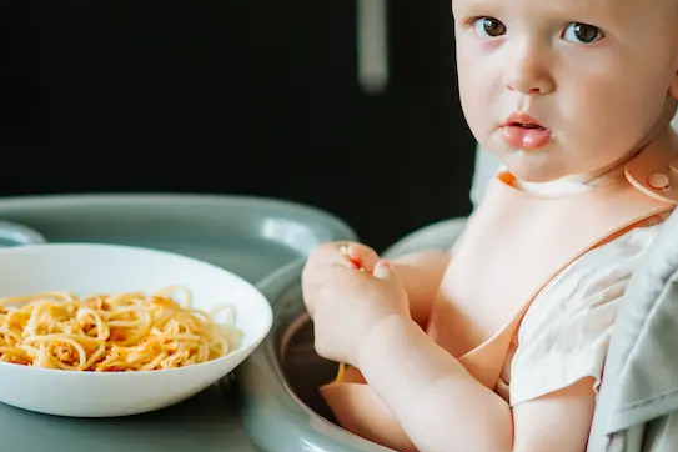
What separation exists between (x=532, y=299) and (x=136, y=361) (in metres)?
0.25

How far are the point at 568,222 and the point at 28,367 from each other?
1.15 ft

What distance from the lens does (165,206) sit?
49.2 inches

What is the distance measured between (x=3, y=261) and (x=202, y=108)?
40.4 inches

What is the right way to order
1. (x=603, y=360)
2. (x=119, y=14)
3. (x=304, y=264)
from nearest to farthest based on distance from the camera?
(x=603, y=360) < (x=304, y=264) < (x=119, y=14)

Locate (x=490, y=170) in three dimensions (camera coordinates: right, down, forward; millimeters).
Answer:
(130, -48, 1207)

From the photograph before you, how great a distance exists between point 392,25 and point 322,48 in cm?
11

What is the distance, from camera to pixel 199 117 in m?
2.02

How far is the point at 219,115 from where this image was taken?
79.6 inches

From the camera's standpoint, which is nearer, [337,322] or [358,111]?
[337,322]

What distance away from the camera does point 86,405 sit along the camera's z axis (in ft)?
2.76

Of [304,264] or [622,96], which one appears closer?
[622,96]

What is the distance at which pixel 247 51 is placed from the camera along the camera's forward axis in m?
2.00

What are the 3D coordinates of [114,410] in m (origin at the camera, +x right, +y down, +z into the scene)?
(-0.13, 0.11, 0.85)

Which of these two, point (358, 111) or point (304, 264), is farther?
point (358, 111)

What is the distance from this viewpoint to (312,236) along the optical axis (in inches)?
47.5

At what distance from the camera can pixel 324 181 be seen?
6.78ft

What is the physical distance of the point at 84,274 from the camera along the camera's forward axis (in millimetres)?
1033

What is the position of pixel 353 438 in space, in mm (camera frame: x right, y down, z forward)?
(9, 122, 811)

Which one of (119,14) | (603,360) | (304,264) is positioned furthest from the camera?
(119,14)

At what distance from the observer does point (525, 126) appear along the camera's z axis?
0.88 meters

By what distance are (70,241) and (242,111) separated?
82cm

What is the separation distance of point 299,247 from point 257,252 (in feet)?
0.12
